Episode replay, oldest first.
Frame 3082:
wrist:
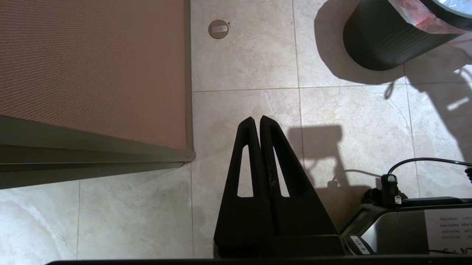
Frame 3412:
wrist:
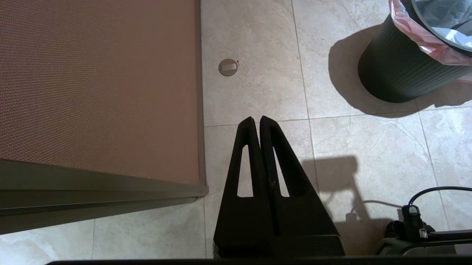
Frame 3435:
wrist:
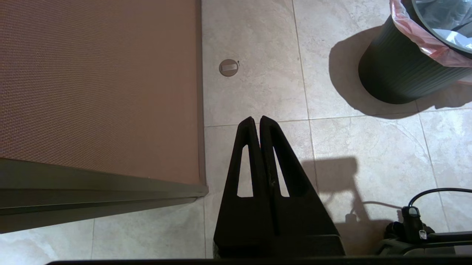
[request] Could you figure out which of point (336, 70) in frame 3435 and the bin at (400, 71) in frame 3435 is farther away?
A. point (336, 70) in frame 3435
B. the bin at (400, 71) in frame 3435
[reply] A.
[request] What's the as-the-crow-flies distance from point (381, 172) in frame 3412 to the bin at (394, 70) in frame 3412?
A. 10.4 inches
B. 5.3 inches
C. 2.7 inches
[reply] A.
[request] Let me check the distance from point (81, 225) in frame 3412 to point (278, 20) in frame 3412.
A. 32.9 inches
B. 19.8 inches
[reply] A.
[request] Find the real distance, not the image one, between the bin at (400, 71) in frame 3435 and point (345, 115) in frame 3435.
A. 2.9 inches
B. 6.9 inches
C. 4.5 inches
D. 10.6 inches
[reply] B.
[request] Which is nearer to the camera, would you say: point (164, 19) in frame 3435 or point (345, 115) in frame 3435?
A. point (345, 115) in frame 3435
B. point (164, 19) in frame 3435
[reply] B.
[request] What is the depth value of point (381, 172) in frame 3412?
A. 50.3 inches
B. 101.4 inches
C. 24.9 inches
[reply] C.
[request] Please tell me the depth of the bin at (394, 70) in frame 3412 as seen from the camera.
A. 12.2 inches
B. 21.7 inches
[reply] B.
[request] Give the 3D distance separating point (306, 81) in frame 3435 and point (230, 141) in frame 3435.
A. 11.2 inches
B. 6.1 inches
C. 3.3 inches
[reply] A.
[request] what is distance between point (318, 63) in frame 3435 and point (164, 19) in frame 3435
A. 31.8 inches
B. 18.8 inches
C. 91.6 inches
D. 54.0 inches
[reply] B.
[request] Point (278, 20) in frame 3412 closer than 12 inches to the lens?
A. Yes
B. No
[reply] B.
